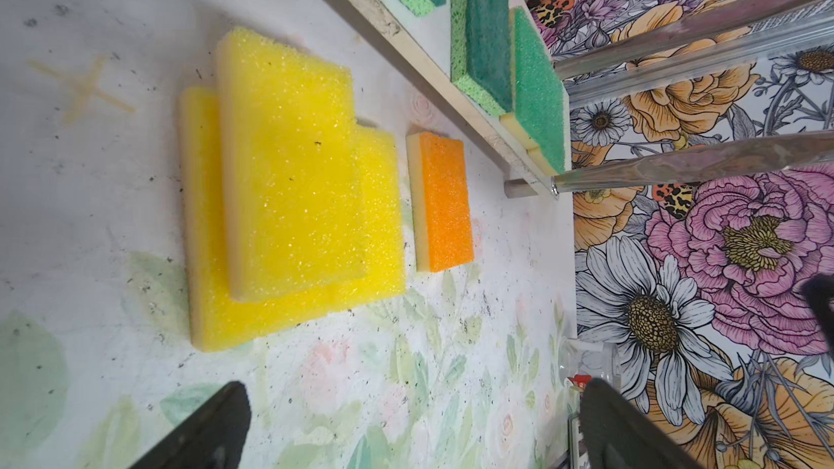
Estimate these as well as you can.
> Check whether the orange foam sponge @ <437, 166> sits less than 10 cm away from the jaw tips. Write 1 for yes and 0 for no.
0
> Forward gap along the gripper's pointing direction between gripper tips and the yellow sponge @ <293, 209>?
Roughly 8.6 cm
> Determine the lateral and vertical displacement of the end effector required to align it with the yellow sponge @ <293, 209> in the gripper's frame.
5.8 cm to the left, then 1.3 cm up
